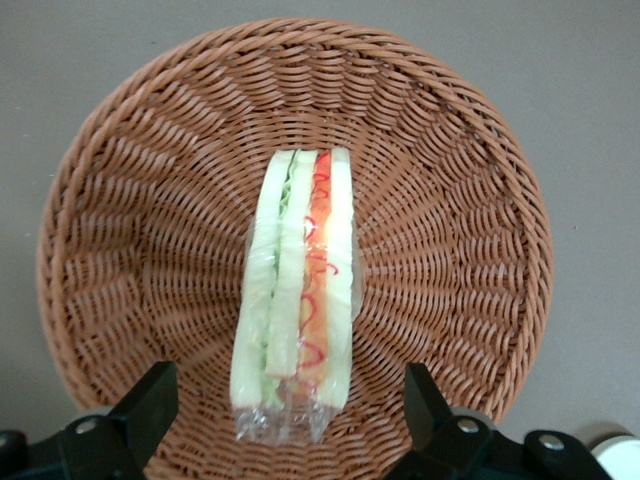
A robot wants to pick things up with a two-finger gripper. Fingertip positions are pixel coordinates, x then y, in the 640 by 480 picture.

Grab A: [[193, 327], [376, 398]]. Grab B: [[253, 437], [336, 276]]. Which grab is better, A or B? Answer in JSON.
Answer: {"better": "A", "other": "slips"}

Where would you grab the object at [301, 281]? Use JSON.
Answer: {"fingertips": [[219, 309], [379, 314]]}

